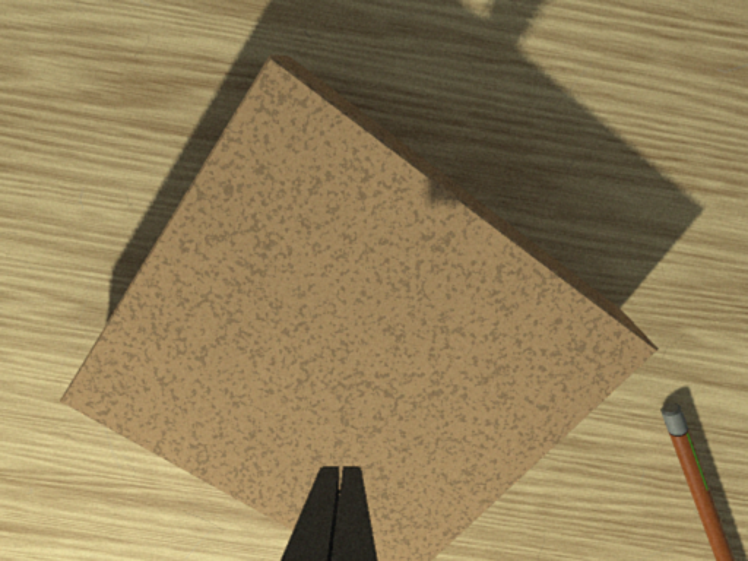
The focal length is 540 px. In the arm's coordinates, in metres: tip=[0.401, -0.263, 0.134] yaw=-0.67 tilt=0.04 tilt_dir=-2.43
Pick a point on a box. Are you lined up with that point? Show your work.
Box: at (349, 327)
Where the gripper would land: (352, 377)
Error right in the image: about 0.000 m
Error up in the image: about 0.018 m
Image right, in the arm's axes = (cos(yaw), sin(yaw)) = (cos(-0.67), sin(-0.67)) = (0.784, -0.621)
Image up, in the arm's axes = (-sin(yaw), cos(yaw)) = (0.621, 0.784)
Move = error right * image right + error up * image up = 0.000 * (0.784, -0.621) + 0.018 * (0.621, 0.784) = (0.011, 0.014) m
Target = tip + move = (0.401, -0.263) + (0.011, 0.014) = (0.412, -0.249) m
Distance to move = sqrt(0.011^2 + 0.014^2) = 0.018 m
Lined up (within 0.02 m)? 0.018 < 0.02, so yes
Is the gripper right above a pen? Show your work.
Pen: at (697, 481)
Where the gripper would land: (352, 377)
Error right in the image: about 0.137 m
Error up in the image: about -0.062 m
Image right, in the arm's axes = (cos(yaw), sin(yaw)) = (cos(-0.67), sin(-0.67)) = (0.784, -0.621)
Image up, in the arm's axes = (-sin(yaw), cos(yaw)) = (0.621, 0.784)
Move = error right * image right + error up * image up = 0.137 * (0.784, -0.621) + (-0.062) * (0.621, 0.784) = (0.069, -0.134) m
Target = tip + move = (0.401, -0.263) + (0.069, -0.134) = (0.470, -0.397) m
Distance to move = sqrt(0.069^2 + (-0.134)^2) = 0.151 m
Lined up (within 0.02 m)? 0.151 >= 0.02, so no
